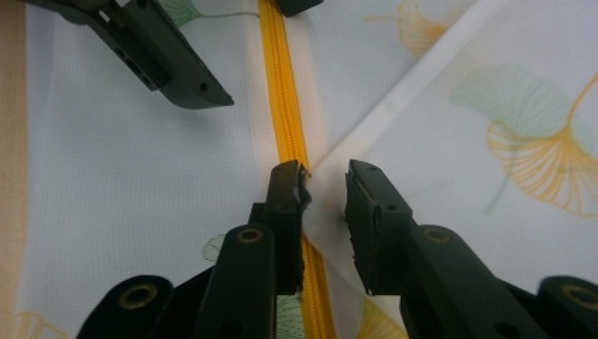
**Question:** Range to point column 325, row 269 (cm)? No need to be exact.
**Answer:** Looks like 10cm.

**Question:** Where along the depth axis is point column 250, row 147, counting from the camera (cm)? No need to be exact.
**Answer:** Its depth is about 12cm.

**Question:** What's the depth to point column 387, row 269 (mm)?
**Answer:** About 76mm from the camera.

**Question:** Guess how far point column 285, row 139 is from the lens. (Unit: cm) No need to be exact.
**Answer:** Estimated at 13cm.

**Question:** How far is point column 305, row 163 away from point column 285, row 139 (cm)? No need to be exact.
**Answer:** It's about 2cm.

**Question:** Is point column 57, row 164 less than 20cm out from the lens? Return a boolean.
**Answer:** true

